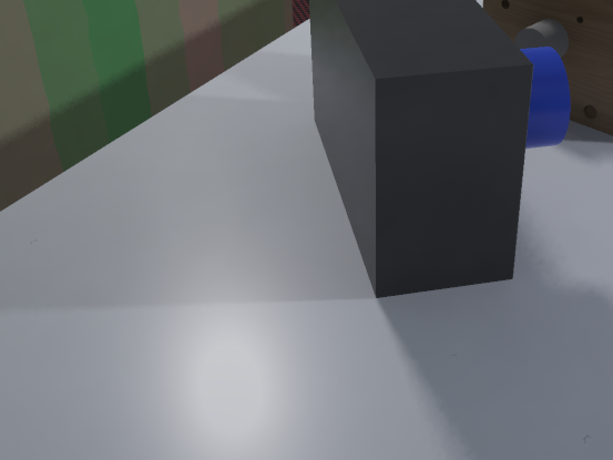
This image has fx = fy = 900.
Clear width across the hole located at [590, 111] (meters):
0.01m
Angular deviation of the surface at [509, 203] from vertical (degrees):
0°
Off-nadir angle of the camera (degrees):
56°
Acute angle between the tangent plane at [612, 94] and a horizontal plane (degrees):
90°
